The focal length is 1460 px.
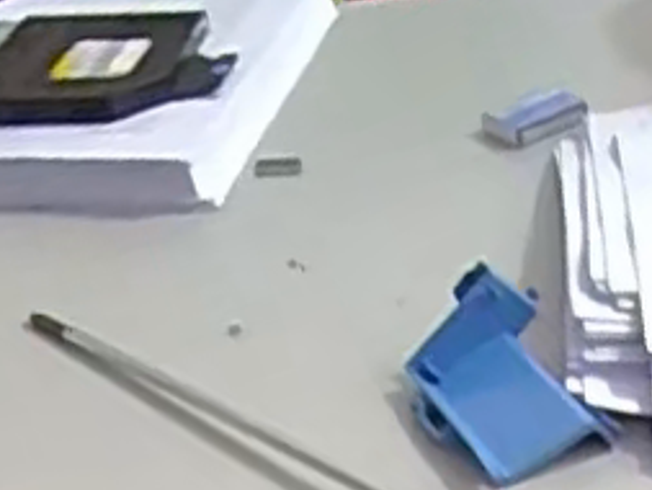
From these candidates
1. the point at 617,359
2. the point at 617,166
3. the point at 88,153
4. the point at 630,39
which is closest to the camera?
the point at 617,359

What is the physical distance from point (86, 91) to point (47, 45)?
0.359ft

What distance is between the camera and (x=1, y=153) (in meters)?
0.803

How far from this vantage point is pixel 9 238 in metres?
0.779

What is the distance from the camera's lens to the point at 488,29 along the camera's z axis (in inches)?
36.94

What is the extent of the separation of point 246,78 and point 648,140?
26.2 centimetres

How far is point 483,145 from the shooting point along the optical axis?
80.8 centimetres

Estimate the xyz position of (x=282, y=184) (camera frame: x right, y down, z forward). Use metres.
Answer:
(-0.023, -0.033, 0.788)

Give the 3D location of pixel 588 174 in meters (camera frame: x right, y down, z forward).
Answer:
(0.127, -0.034, 0.698)

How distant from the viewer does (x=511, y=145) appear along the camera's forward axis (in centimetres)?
80.7

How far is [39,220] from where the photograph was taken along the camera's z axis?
30.75 inches

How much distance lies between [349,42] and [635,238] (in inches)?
13.92

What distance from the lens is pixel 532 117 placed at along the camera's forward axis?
0.812m

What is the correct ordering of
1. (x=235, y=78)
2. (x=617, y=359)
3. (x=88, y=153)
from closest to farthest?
(x=617, y=359) < (x=88, y=153) < (x=235, y=78)

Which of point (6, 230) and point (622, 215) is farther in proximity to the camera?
point (6, 230)

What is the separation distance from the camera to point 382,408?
0.599 meters

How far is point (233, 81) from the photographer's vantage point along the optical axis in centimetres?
87.3

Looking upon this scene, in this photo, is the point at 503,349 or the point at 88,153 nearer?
the point at 503,349

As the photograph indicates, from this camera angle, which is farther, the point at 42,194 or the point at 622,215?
the point at 42,194

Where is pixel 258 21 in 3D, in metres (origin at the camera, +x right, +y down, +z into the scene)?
(-0.044, -0.148, 0.972)

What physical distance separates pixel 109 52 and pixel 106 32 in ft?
0.150

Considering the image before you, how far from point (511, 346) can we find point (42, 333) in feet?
0.717

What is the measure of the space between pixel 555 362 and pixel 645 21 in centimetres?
47.8
